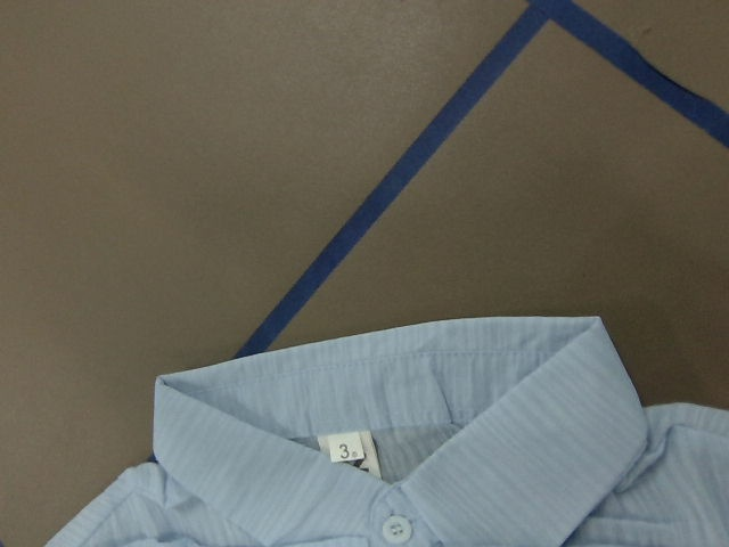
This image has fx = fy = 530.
<question>What is the true 3D distance from the pale button located at (395, 528) to the white neck label located at (347, 448)? In millimetres, please. Roughly is fine. Number only.</question>
<answer>38</answer>
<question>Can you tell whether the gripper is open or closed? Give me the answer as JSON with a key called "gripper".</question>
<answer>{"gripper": "not visible"}</answer>
<question>In this picture, how far from the camera is the white neck label located at (347, 448)? In millimetres, please. Roughly is fine. Number only.</question>
<answer>233</answer>
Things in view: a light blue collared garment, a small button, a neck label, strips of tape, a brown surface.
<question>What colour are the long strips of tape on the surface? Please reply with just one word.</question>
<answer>Blue</answer>
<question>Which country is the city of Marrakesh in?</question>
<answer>Morocco</answer>
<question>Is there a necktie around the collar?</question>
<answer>No, there is no necktie around the collar.</answer>
